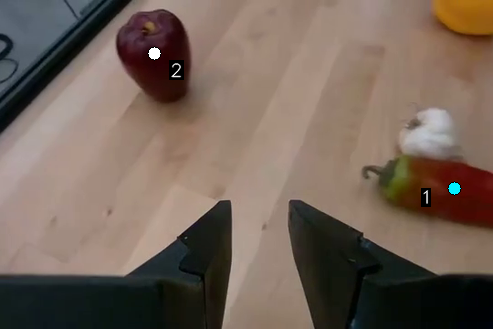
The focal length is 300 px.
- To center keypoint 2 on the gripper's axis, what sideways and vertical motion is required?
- Left by 8.0 cm; up by 6.1 cm.
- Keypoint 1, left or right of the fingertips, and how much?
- Right by 15.7 cm.
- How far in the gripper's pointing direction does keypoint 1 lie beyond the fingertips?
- 10.7 cm.
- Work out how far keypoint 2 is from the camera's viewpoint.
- 26.2 cm.
